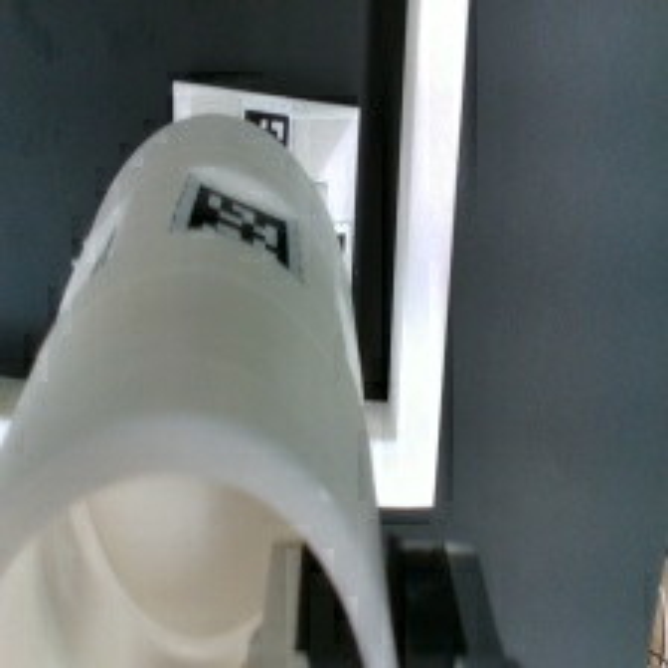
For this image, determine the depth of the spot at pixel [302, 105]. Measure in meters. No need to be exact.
0.22m
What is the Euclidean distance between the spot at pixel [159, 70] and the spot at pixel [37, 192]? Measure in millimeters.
70mm
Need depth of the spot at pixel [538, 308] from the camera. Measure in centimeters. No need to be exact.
25cm
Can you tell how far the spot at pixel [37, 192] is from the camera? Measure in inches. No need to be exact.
9in
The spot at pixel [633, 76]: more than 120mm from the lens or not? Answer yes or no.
Yes
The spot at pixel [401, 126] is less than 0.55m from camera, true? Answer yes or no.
Yes
